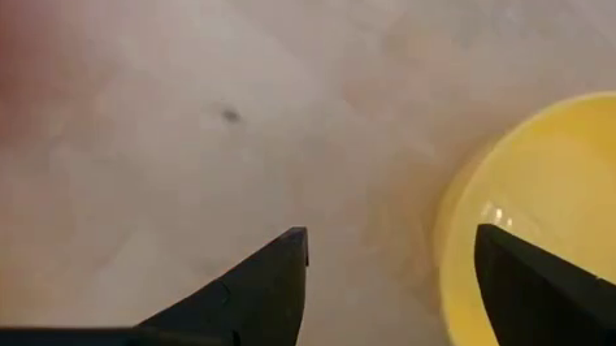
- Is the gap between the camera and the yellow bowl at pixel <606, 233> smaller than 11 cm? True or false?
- false
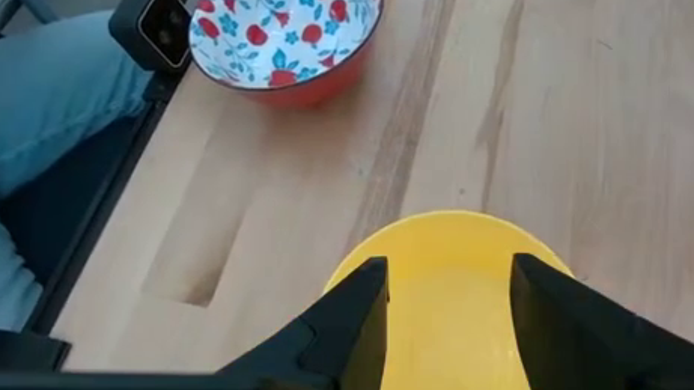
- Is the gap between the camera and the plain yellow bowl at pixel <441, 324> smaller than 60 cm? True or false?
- true
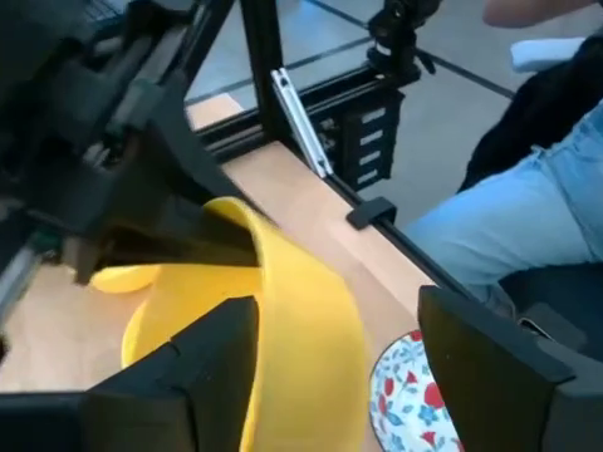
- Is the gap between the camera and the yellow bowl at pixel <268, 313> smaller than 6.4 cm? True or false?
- false
